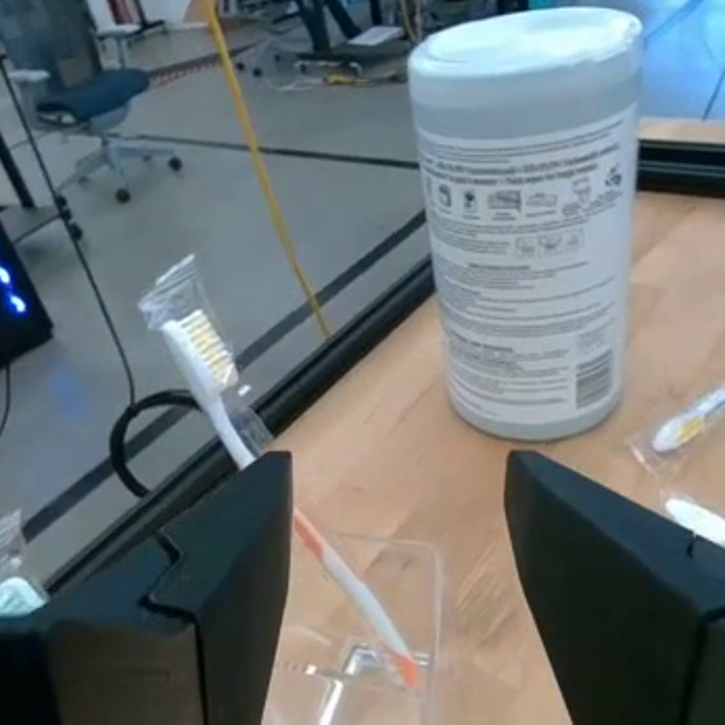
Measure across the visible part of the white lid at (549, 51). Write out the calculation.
True span ≈ 10.1 cm
Edges: (410, 66), (641, 42)
Span in pixels = √((641 - 410)² + (66 - 42)²) = 232 px
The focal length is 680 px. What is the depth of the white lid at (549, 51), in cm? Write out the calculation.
Distance = focal length × true span / span in pixels = 680 × 10.1 / 232 = 29.6 cm
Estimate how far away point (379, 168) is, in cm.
308.5
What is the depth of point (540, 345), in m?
0.36
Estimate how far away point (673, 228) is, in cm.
55.8
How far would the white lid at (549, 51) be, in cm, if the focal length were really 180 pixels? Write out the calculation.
Distance = focal length × true span / span in pixels = 180 × 10.1 / 232 = 7.8 cm
